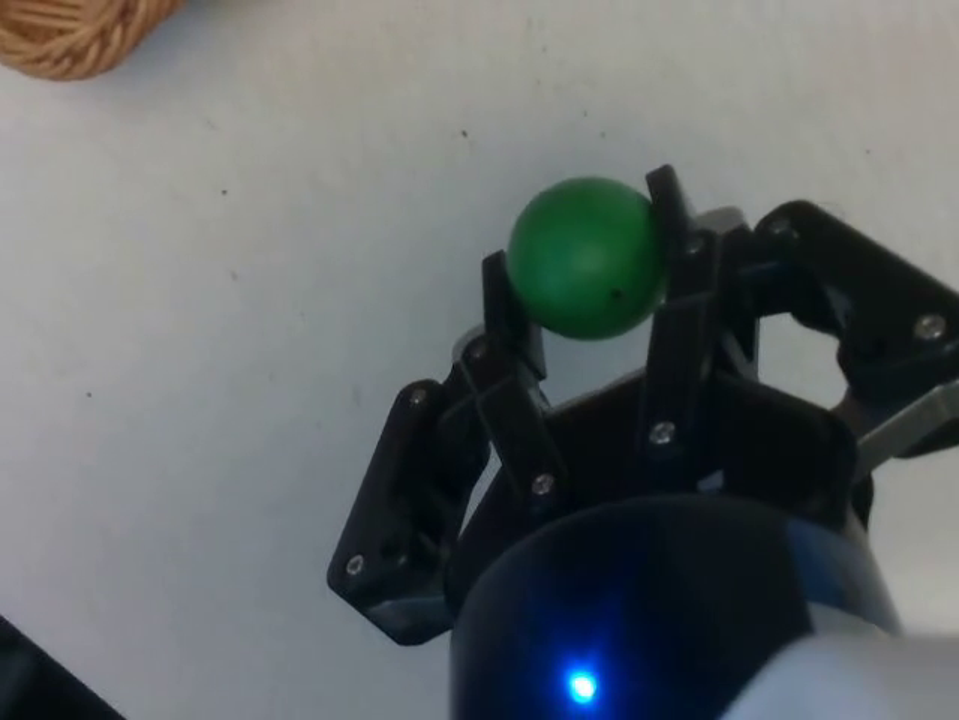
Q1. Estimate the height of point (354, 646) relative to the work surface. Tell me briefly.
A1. Its height is 0.0 in.

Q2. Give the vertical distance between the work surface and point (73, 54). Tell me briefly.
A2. Its height is 2.4 in.

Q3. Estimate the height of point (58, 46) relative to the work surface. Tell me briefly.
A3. It's 2.5 in up.

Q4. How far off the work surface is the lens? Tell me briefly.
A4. The camera is at 13.8 in.

